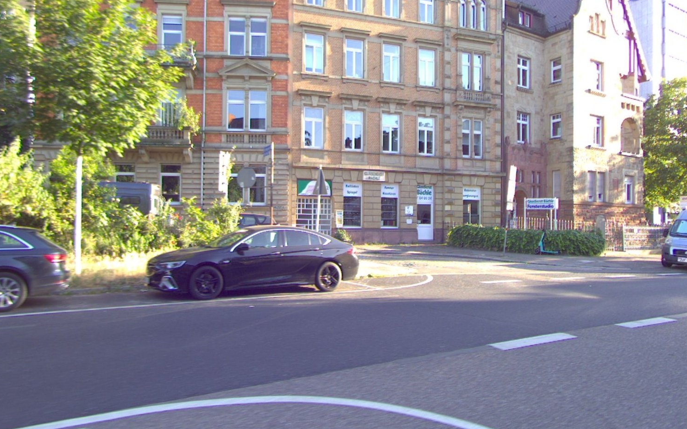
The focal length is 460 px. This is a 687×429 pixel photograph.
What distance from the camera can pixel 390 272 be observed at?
14.1m

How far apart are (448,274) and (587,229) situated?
1360 cm

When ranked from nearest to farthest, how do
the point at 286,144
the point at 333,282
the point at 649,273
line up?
the point at 333,282
the point at 649,273
the point at 286,144

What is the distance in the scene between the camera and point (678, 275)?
15.2 m

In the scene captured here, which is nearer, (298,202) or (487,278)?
(487,278)

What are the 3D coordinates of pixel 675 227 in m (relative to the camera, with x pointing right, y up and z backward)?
(13.92, -0.52, -20.32)

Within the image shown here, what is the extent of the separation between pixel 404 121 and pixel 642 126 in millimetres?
27929

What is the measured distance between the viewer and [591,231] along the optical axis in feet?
78.4

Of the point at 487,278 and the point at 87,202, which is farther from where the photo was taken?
the point at 87,202

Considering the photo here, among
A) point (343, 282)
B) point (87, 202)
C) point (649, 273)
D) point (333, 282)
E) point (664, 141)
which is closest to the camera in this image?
point (333, 282)

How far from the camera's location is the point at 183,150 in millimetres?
22472

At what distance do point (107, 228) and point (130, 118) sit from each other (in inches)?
215

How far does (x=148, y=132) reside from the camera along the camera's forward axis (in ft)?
73.6

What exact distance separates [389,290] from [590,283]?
581 cm

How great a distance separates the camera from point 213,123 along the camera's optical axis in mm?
23534

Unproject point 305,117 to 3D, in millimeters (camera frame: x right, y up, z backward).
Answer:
(-2062, 5115, -24822)

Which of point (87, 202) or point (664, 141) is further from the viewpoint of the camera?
point (664, 141)

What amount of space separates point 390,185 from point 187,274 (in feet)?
63.0

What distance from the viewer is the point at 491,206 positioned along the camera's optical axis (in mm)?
28786

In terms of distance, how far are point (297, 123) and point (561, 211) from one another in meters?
17.9

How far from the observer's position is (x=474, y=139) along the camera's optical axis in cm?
2914

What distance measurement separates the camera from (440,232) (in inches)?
1073

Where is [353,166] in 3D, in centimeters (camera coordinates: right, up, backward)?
(53, 257, -2552)
